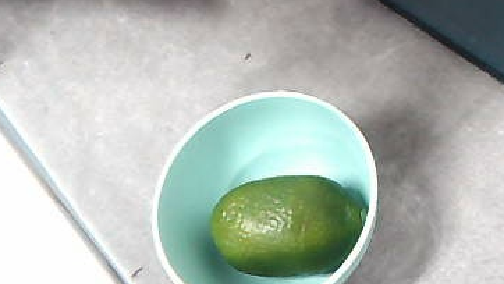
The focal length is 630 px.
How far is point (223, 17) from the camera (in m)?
0.443
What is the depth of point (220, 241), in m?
0.324
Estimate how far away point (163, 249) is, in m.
0.316
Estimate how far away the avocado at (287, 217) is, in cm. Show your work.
Real span ≈ 5.2 cm
Edges: (287, 176), (287, 276)
Apparent span = 276 − 176 = 100 px
Depth = focal length × real span ÷ apparent span = 630 × 5.2 ÷ 100 = 32.8 cm
